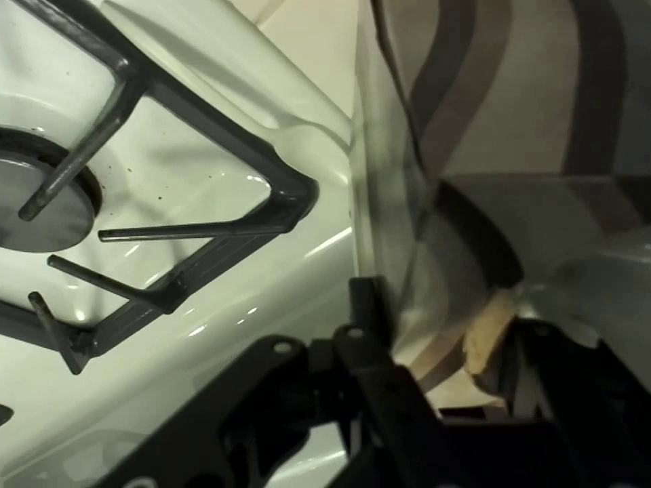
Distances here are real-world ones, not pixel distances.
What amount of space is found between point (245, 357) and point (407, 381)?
0.039 metres

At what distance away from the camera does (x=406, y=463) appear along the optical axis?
7.4cm

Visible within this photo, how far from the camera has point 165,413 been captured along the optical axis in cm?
50.4

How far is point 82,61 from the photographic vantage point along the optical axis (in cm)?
24.5

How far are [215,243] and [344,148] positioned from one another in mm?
115

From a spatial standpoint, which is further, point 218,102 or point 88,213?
point 88,213

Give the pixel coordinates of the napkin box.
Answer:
[547, 135]

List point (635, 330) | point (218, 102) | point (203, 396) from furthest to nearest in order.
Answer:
point (218, 102), point (635, 330), point (203, 396)

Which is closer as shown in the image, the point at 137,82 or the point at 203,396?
the point at 203,396

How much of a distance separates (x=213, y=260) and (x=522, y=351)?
0.237 m

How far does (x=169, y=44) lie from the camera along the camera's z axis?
0.211 metres

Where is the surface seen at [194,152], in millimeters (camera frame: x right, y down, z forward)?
(-76, -53, 288)

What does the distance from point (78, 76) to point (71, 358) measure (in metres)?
0.213

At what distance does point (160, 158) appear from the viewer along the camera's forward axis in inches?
11.59

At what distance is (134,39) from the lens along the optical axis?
0.687 ft

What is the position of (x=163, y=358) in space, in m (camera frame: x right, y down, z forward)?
(-0.136, 0.096, 0.420)

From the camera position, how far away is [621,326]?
125 mm

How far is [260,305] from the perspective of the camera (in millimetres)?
363
